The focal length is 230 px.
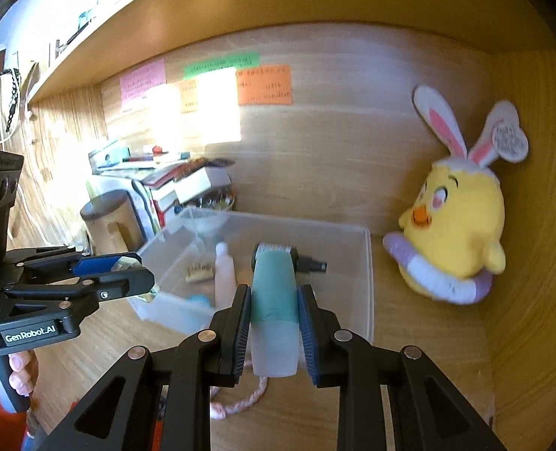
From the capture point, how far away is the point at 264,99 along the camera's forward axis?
32.0 cm

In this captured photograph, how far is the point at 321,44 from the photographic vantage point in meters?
0.249

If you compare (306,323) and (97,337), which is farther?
(97,337)

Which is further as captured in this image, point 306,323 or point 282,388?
point 282,388

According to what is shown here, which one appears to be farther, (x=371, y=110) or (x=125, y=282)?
(x=371, y=110)

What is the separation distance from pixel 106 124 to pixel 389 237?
64.3 centimetres

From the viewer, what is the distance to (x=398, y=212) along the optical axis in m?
0.347

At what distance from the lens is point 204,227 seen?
1.121 ft

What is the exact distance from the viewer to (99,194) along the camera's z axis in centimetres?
32.7

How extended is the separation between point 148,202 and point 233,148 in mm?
174

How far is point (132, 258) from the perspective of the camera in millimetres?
155

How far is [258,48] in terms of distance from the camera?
0.897ft

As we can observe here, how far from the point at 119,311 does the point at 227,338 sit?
278 mm

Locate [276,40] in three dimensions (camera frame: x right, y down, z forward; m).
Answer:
(0.000, -0.273, 0.260)

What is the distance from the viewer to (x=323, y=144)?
0.333 meters

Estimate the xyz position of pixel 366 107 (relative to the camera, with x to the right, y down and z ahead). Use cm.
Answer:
(12.7, -16.8, 28.3)

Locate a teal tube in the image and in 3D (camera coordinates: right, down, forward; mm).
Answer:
(274, 294), at (-1, 34, 110)

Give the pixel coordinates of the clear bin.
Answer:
(368, 279)

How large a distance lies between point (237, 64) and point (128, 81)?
26.6 centimetres
